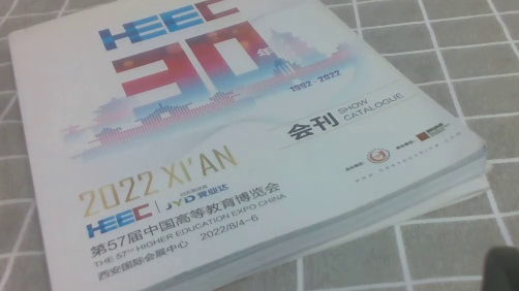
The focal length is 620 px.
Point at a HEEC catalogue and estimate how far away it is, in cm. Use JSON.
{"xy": [226, 133], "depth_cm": 35.0}
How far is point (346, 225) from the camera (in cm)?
29.7
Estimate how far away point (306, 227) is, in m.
0.292
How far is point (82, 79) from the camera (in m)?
0.410
